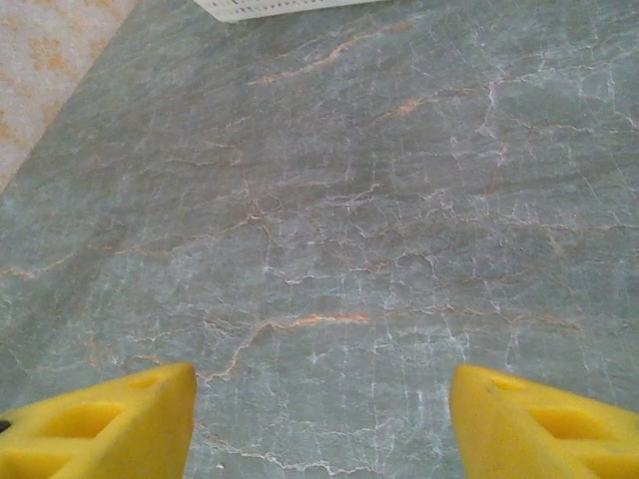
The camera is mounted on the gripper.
How far from the camera would you say the spot at pixel (443, 347) is? I need it in inches. Format: JSON
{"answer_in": 8.5}
Can you tell me which is farther away, the spot at pixel (388, 411) or the spot at pixel (332, 72)? Format: JSON
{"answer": "spot at pixel (332, 72)"}
At what distance from the camera does the spot at pixel (489, 78) appear? I need it in inches. Format: JSON
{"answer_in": 11.1}
whats closer to the camera the spot at pixel (5, 217) or the spot at pixel (392, 435)
Format: JSON
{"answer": "spot at pixel (392, 435)"}
Estimate depth: the spot at pixel (123, 401). I need it in inches. Format: JSON
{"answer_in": 2.8}
